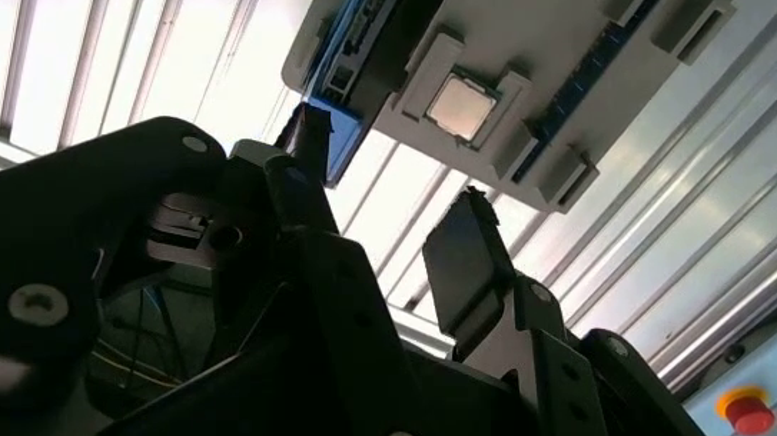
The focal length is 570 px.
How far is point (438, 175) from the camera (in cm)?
38.8
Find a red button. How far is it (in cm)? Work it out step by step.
Location: (749, 415)
Edge pixels: (735, 430), (763, 401)
Size in pixels = sqrt((763 - 735)**2 + (430 - 401)**2) = 40 px
Physical size ~ 2.9 cm
Depth = focal length * physical size / size in pixels = 570 * 2.9 / 40 = 41.3 cm
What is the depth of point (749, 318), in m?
0.436
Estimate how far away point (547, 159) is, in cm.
36.6
